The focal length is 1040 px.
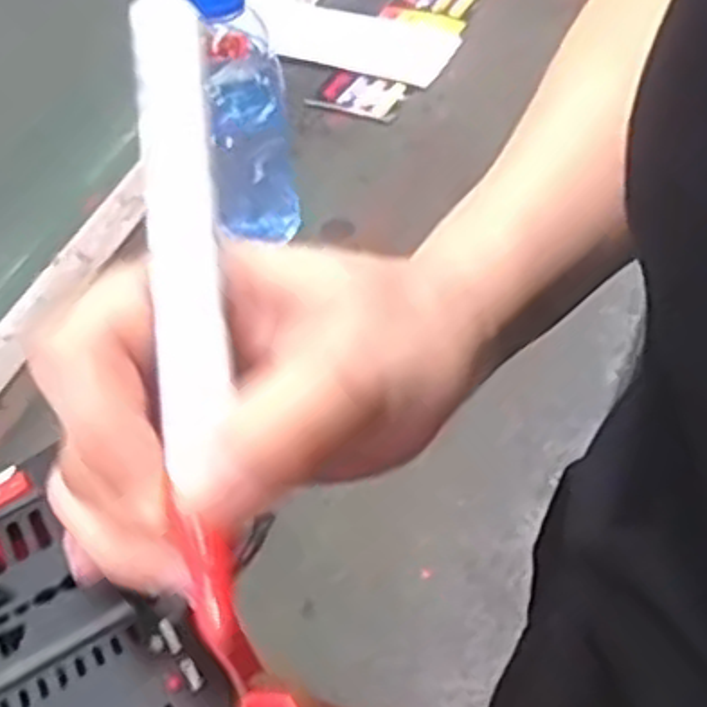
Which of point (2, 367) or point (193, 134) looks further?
point (2, 367)

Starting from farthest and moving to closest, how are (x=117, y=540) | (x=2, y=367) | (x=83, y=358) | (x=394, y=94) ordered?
(x=394, y=94), (x=2, y=367), (x=117, y=540), (x=83, y=358)

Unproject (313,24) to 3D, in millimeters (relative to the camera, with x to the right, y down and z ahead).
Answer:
(-36, -304, 996)

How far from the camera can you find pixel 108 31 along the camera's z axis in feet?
3.698

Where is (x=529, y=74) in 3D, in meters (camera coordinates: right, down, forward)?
(0.149, -0.235, 0.900)

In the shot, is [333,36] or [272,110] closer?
[272,110]

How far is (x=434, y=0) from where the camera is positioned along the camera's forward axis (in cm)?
101.9

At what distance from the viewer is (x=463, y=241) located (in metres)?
0.300

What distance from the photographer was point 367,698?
55.0 centimetres

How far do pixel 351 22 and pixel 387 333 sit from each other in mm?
822

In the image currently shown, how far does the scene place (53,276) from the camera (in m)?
0.777

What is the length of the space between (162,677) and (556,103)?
0.225 m

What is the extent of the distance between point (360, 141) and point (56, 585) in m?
0.649

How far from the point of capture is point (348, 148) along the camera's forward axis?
2.847 ft

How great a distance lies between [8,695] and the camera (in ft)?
0.826

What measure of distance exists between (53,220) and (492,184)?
75.8 cm

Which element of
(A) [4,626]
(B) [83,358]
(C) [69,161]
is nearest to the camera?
(B) [83,358]

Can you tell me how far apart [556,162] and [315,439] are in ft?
0.487

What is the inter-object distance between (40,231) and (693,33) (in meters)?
0.860

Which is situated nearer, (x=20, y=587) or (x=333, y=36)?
(x=20, y=587)

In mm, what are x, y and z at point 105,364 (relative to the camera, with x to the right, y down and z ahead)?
(-50, 2, 211)

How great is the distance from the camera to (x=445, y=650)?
56.9 cm

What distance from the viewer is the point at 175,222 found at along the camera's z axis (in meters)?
0.225
